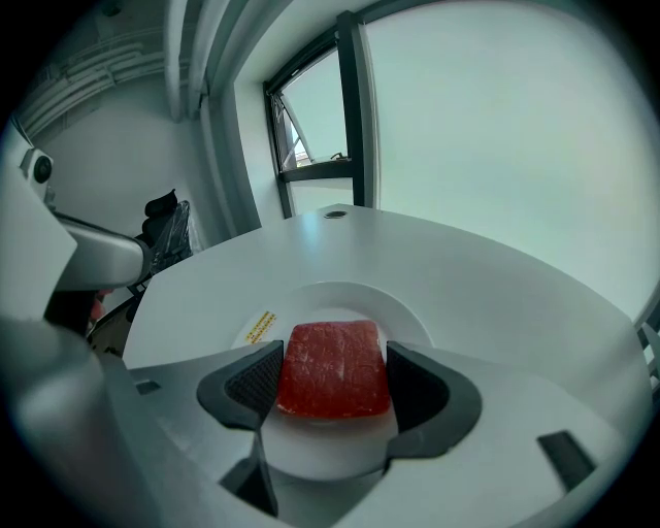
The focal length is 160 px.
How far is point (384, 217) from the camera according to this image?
366 millimetres

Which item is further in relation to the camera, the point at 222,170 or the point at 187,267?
the point at 222,170

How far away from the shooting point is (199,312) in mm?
154

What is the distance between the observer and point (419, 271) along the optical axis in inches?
7.14

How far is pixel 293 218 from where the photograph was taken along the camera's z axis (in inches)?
17.13

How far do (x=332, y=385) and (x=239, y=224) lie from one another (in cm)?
184.6

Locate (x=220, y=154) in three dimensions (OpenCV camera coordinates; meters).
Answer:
(-1.117, -1.108, 1.187)

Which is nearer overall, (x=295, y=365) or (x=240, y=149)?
(x=295, y=365)

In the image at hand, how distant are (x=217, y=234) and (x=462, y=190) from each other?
79.97 inches

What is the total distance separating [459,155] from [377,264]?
61.1cm

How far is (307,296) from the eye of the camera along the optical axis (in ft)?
0.494

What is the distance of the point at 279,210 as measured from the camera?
142.0 cm

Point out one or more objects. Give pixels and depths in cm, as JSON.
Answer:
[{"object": "plate", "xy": [413, 320], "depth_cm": 11.2}, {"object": "small yellow label", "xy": [260, 328], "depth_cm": 12.4}]

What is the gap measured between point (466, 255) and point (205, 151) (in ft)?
6.787

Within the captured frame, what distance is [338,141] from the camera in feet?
3.181

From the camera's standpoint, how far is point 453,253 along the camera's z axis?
20.7 cm

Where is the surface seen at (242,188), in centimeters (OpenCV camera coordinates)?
(-83.5, -71.7, 128.8)

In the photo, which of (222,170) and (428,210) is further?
(222,170)
